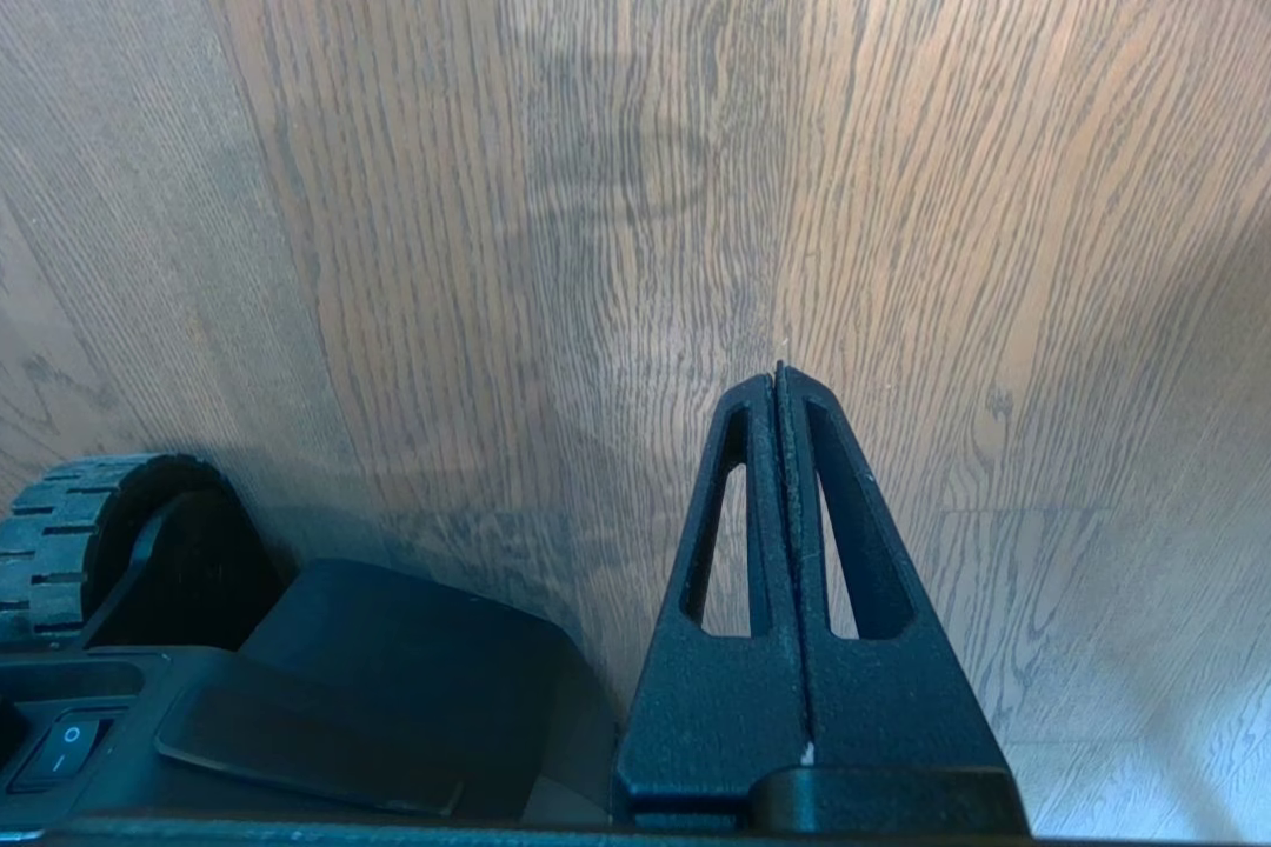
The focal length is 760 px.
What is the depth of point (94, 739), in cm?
32.5
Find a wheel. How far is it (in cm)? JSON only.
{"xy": [65, 537], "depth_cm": 37.2}
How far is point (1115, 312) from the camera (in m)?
0.43
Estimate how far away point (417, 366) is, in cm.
43.6
